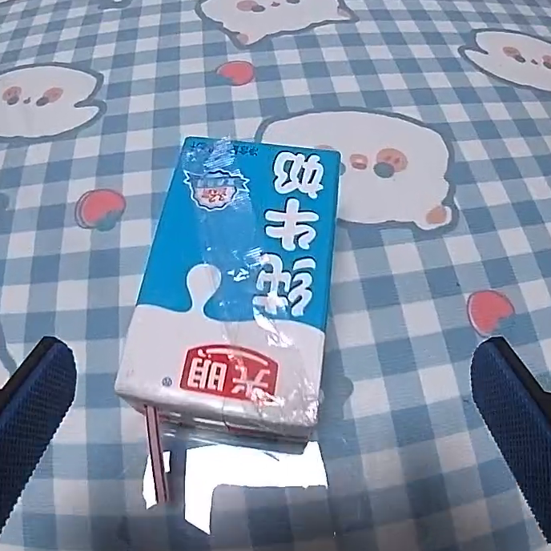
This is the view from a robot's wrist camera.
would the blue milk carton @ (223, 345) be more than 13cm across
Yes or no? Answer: No
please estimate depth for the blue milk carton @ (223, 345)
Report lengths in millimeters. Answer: 153mm
